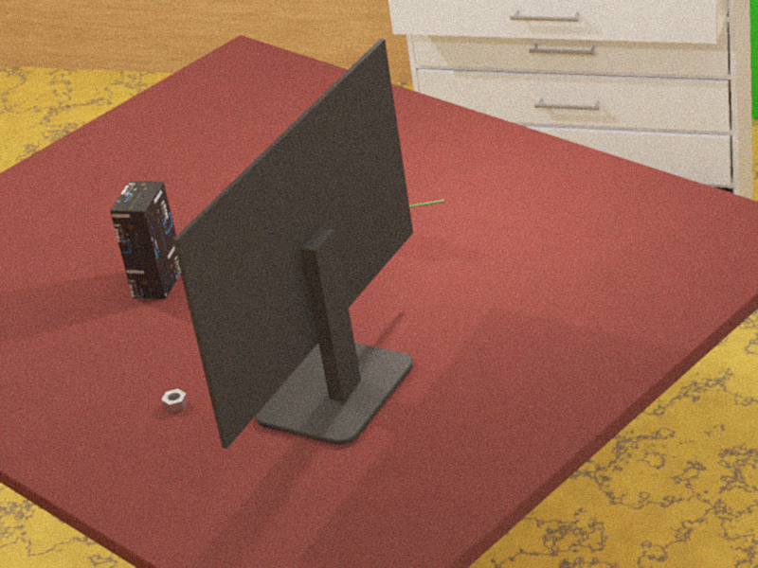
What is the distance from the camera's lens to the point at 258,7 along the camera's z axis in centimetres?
534.9

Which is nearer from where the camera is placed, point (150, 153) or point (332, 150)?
point (332, 150)

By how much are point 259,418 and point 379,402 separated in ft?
0.587

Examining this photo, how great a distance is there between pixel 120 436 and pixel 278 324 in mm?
345

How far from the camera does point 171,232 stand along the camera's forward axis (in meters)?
2.952

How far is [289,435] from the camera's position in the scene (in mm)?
2600

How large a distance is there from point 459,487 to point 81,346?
0.733 m

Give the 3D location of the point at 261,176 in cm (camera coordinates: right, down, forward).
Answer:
(-15.6, -14.3, 237.4)

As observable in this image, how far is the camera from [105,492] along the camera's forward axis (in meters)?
2.550

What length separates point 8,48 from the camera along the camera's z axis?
5747 mm

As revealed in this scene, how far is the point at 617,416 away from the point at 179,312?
0.769m

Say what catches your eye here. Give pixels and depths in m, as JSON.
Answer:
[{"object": "box", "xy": [146, 239], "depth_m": 2.873}, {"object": "nut", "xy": [174, 400], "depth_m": 2.679}]

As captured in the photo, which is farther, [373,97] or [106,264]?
[106,264]

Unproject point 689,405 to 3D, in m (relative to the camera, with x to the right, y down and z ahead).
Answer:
(0.683, 0.268, 3.926)

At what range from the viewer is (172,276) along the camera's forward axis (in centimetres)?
296.2

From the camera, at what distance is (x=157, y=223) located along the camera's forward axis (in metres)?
2.894

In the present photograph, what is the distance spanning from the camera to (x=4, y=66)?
579.2cm

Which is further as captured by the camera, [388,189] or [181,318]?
[181,318]
